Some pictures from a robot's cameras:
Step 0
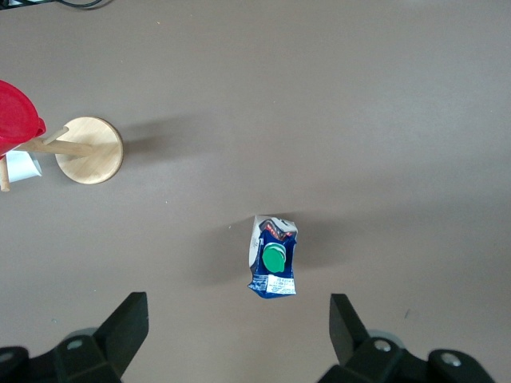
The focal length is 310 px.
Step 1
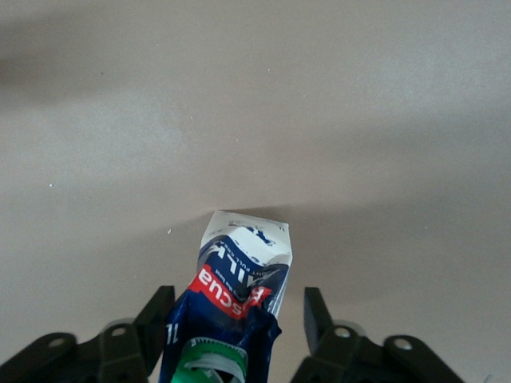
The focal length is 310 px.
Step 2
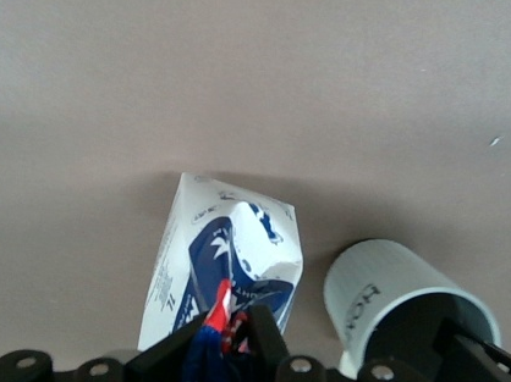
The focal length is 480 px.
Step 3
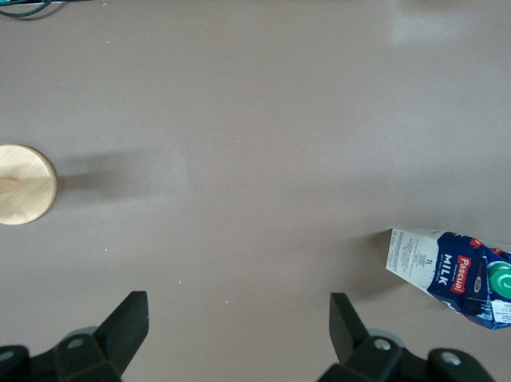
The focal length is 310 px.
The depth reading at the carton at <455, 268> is 370 millimeters.
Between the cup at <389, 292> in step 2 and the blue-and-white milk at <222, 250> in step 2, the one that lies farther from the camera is the cup.
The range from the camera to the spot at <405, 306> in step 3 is 522 millimeters.
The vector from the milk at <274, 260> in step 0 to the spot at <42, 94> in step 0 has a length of 538 millimeters.
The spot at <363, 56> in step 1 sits 279 millimeters from the camera.
